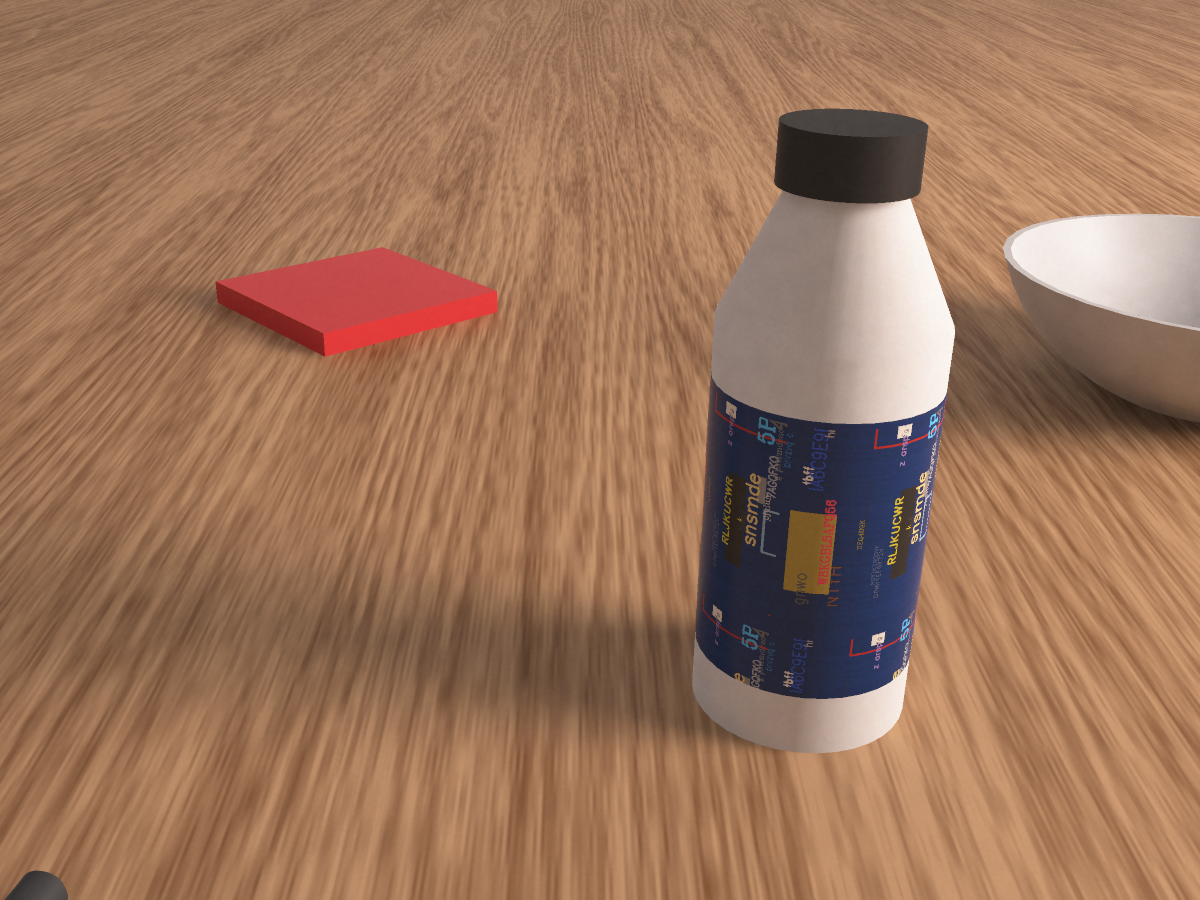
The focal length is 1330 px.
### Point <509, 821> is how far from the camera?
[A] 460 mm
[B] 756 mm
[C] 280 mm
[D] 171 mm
[C]

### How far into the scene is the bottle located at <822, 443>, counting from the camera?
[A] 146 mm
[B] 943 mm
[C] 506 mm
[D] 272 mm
[D]

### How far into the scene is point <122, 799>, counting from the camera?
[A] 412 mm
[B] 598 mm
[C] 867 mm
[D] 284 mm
[D]

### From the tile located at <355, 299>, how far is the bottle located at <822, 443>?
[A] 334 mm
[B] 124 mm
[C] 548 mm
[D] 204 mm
[A]

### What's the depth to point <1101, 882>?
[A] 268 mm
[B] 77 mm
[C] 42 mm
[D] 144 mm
[A]

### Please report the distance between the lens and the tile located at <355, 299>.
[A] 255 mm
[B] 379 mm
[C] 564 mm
[C]

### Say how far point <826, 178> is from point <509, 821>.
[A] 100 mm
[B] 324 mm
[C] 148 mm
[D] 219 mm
[C]

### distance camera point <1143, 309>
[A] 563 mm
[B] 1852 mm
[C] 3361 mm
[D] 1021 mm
[A]

